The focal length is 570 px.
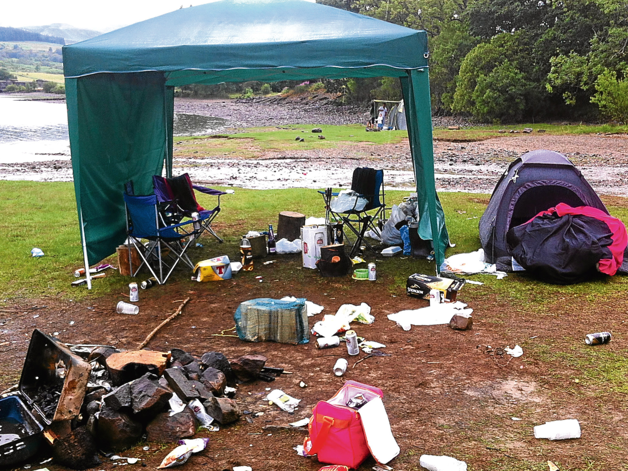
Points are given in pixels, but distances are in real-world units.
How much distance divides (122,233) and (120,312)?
2106 mm

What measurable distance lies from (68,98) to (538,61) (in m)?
29.4

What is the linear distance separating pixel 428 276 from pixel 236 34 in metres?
3.19

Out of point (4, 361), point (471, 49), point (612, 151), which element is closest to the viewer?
point (4, 361)

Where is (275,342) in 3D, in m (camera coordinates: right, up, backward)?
(-0.32, -0.89, -4.73)

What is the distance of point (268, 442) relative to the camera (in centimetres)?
324

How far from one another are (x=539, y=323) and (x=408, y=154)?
45.0 ft

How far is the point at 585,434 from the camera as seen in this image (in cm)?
325

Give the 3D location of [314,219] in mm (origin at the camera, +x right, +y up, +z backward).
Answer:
(7, 226, -8039)

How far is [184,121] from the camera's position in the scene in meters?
35.1

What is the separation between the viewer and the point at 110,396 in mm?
3237

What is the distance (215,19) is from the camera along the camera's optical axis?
6393 millimetres

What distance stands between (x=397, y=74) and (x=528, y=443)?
166 inches

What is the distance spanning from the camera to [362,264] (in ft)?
22.0

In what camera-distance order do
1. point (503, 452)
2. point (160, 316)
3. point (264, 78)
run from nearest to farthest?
point (503, 452) → point (160, 316) → point (264, 78)

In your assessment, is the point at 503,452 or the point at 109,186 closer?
the point at 503,452

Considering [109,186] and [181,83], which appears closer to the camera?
[109,186]

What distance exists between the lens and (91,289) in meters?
6.09

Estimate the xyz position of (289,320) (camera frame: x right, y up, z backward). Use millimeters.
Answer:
(-204, -696, -4655)

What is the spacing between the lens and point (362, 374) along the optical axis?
4.08 metres

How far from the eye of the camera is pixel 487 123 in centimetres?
3120

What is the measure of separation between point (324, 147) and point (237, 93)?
144 ft

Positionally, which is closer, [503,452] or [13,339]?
[503,452]
